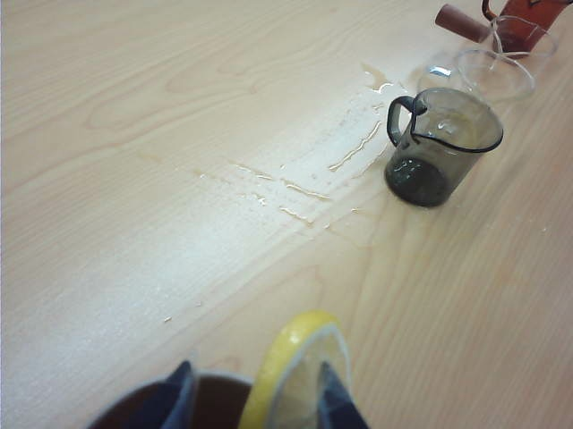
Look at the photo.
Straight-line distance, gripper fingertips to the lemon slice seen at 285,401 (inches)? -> approx. 0.6 in
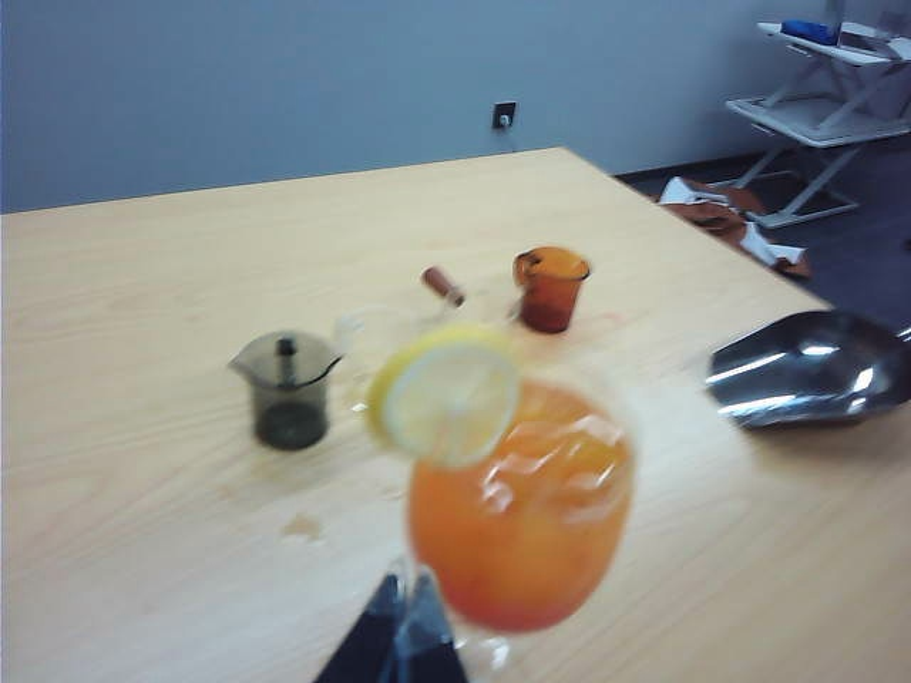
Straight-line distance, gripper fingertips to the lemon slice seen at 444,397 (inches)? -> approx. 4.0 in
